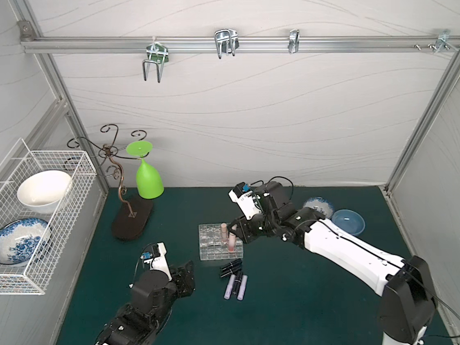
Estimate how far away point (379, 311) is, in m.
0.512
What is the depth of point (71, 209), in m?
0.703
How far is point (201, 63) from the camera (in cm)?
88.8
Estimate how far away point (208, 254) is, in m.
1.025
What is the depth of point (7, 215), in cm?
69.3
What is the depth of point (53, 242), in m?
0.636
